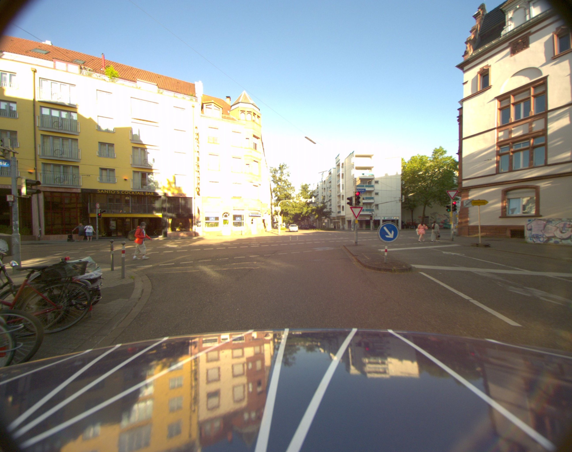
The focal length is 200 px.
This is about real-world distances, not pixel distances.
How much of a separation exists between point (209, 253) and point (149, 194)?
683 inches

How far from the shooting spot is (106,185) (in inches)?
846

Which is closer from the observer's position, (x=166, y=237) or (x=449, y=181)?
(x=166, y=237)

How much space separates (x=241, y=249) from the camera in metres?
12.5

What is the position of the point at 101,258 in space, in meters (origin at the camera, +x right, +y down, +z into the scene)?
(-9.16, 1.47, 9.90)

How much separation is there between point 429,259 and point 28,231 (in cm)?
3279

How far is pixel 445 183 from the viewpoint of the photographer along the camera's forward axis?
149 feet

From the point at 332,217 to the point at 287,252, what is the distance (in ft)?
184

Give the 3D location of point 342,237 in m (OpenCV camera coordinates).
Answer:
(6.18, 1.02, 22.50)

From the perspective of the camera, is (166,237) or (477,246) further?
(166,237)

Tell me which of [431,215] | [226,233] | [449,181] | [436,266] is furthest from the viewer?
[431,215]

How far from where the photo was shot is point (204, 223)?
2593 cm

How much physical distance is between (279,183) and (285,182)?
79.9 inches

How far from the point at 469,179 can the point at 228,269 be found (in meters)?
23.9

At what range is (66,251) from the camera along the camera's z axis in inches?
482

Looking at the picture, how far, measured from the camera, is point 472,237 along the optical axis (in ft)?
63.0

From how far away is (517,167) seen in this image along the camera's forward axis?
2005 cm

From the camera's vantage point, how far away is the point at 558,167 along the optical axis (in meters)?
14.7

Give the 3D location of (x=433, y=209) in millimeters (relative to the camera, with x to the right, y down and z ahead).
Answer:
(40210, -5013, 55184)

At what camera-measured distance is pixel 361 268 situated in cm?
684

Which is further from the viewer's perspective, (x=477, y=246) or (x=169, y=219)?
(x=169, y=219)

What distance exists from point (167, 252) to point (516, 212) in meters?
27.0

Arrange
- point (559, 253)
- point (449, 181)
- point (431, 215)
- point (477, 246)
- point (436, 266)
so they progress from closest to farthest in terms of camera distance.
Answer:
point (436, 266), point (559, 253), point (477, 246), point (449, 181), point (431, 215)
